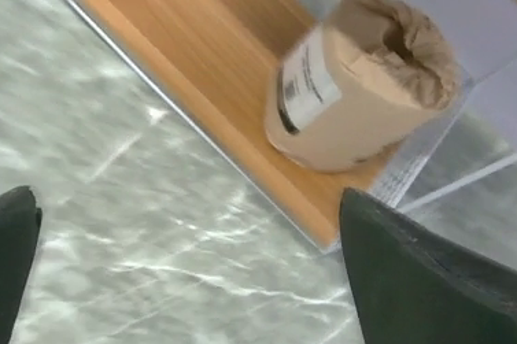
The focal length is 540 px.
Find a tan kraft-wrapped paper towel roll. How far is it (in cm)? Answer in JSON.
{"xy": [373, 71], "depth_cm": 35.3}
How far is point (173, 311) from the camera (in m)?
0.36
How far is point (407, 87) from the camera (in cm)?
35.6
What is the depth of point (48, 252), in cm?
35.1
